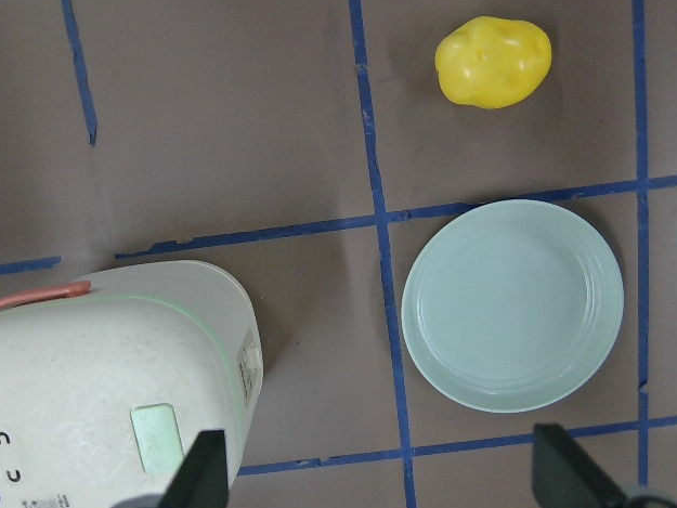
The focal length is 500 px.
Measure how far the surface at [13, 396] and the surface at [212, 159] are from each other.
(A) 16 inches (B) 10 inches
Answer: (B)
How distant is the surface at [346, 321] from the surface at [99, 356]?
(A) 15 inches (B) 9 inches (C) 23 inches (D) 36 inches
Answer: (B)
Please report the distance between the lens and the surface at [99, 356].
(A) 36 inches (B) 20 inches (C) 7 inches (D) 12 inches
Answer: (D)
